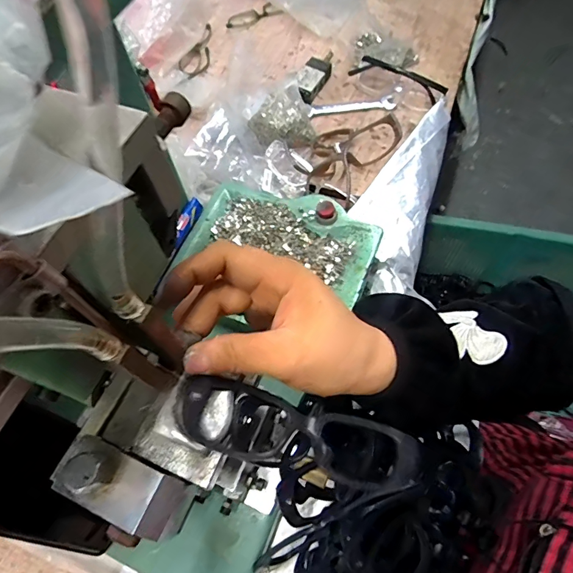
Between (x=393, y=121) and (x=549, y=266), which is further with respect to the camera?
(x=549, y=266)

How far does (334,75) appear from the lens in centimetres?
84.4

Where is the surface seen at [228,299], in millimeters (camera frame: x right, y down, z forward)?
(-33, 8, 238)

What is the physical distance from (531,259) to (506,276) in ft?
0.341

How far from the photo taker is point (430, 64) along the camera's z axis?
102.3 cm

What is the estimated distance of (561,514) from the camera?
264 mm

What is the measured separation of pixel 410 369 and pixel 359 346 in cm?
4.0

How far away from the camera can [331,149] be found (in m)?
0.636

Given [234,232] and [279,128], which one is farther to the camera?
[279,128]

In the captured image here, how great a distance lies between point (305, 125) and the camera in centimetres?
63.9

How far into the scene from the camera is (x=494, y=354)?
0.283 m

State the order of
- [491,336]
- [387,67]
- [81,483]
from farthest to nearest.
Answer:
[387,67]
[491,336]
[81,483]

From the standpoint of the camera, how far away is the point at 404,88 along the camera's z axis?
83.1cm

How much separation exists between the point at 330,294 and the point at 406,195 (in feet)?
1.203

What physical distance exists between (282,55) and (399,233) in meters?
0.565

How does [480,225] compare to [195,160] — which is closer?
[195,160]

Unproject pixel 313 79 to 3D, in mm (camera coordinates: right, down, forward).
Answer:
(49, -375, 746)

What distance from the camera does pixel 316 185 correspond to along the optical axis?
0.587 m

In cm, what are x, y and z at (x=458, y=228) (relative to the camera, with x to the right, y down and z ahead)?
(54.8, -18.4, 131.5)

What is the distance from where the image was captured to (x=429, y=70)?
1015mm

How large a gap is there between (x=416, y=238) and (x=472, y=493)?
0.292 m

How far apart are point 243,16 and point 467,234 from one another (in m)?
0.896

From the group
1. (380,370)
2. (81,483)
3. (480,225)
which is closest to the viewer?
(81,483)
